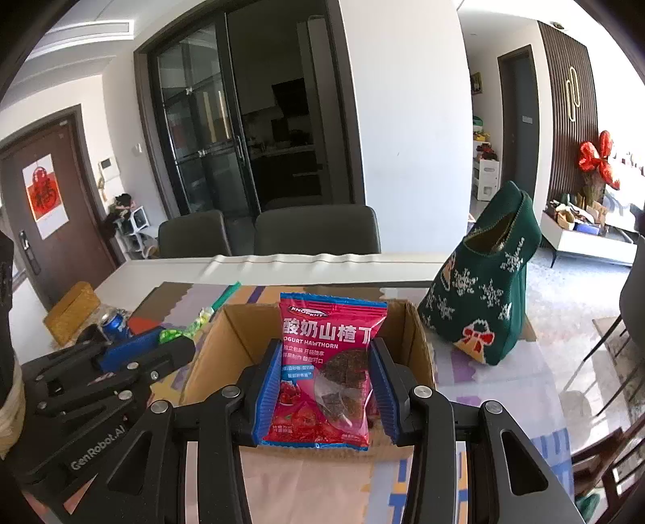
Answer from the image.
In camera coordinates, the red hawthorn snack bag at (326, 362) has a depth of 11cm.
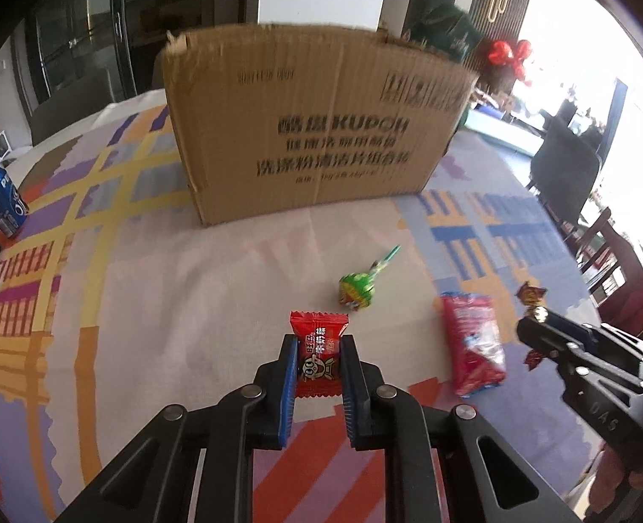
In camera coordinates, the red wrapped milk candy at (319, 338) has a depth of 12cm.
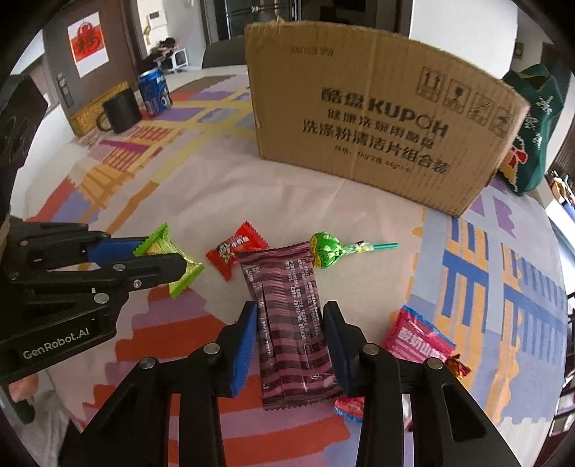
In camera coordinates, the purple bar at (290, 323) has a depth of 11cm.
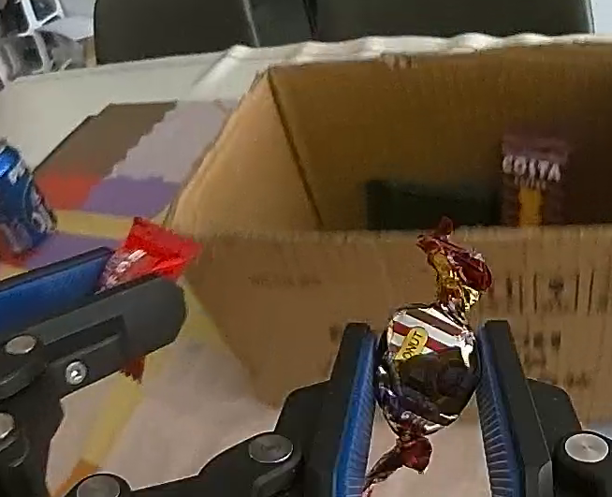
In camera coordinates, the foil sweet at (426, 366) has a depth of 11cm.
